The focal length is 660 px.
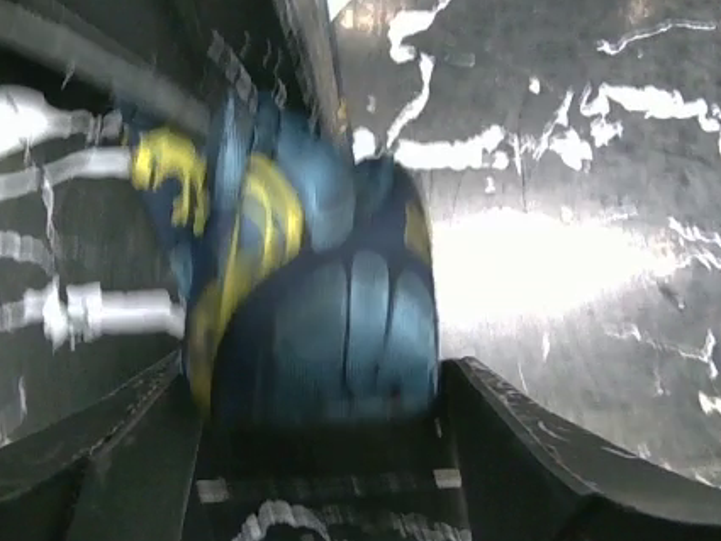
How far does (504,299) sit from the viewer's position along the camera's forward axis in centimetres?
15.7

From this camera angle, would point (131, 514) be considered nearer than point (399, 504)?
Yes

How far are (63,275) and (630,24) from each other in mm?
149

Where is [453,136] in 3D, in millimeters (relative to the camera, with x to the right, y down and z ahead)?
(22, -32, 160)

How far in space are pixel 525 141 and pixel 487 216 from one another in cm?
2.0

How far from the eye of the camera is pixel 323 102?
0.13 metres

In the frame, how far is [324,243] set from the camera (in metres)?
0.10

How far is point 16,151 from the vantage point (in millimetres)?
153

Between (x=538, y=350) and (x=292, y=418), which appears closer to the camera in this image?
(x=292, y=418)

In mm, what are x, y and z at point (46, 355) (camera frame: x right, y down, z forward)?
(-73, 20, 150)

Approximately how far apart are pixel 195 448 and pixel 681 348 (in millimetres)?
116

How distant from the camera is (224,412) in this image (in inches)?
4.25

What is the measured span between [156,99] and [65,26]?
20 mm

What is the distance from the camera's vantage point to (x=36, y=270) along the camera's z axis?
0.15m

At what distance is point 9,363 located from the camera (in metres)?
0.15

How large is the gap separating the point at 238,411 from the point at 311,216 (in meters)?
0.03

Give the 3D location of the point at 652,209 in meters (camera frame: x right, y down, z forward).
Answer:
(0.070, -0.015, 0.161)

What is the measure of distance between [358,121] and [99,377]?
8.5cm

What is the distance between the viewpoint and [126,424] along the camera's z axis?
98 mm

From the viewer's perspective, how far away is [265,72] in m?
0.12

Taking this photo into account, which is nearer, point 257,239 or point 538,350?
point 257,239
